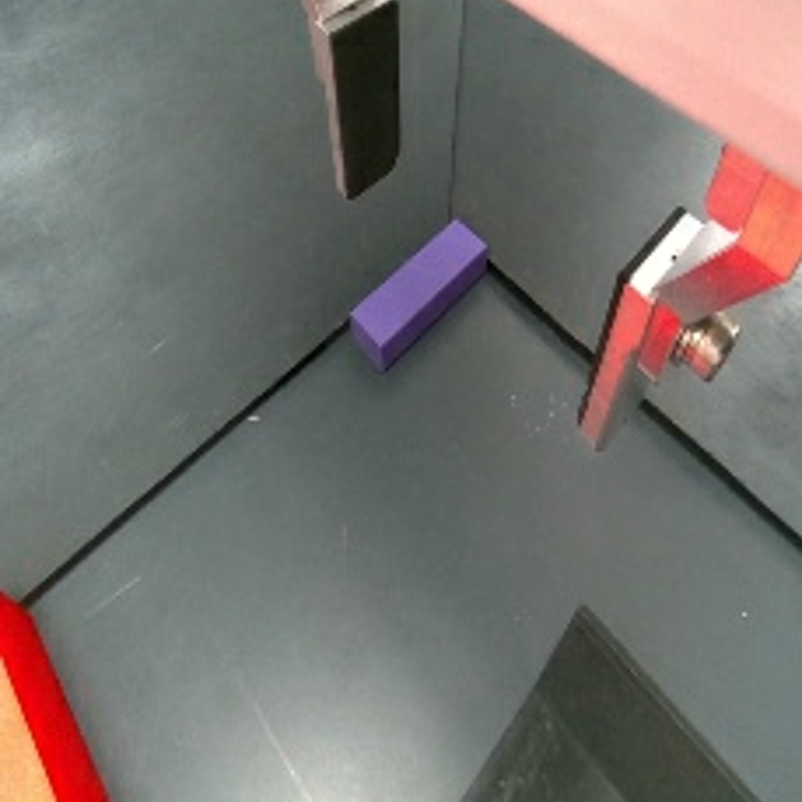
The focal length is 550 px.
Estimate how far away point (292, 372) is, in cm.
36.1
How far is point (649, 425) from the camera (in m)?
0.342
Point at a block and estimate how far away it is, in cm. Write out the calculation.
Position in the image: (443, 271)
Endpoints: (363, 347), (474, 236)
Apparent size = sqrt((474 - 363)**2 + (347 - 236)**2) = 157 px
Physical size ~ 10.2 cm
Distance from the camera = focal length * physical size / apparent size = 550 * 10.2 / 157 = 35.7 cm
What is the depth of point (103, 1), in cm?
29.3
